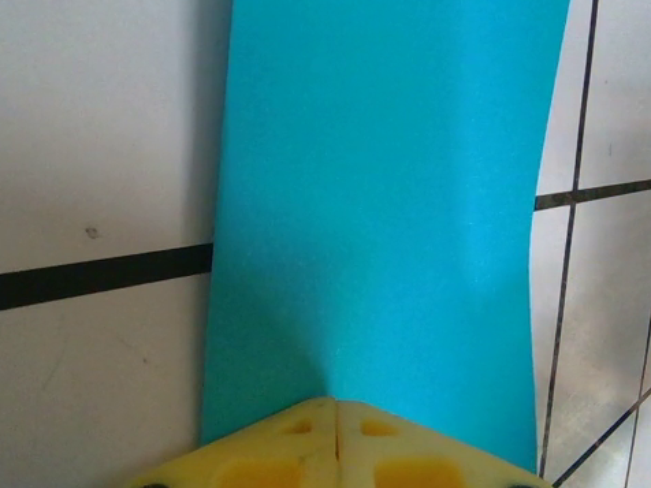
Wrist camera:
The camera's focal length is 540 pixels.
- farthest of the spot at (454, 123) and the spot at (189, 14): the spot at (454, 123)
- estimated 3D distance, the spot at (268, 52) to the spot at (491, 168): 64 mm
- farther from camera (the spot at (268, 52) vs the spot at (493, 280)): the spot at (493, 280)
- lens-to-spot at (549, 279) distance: 154 mm
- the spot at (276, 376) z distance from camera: 85 mm
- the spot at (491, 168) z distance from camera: 119 mm
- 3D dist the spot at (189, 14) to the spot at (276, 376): 54 mm
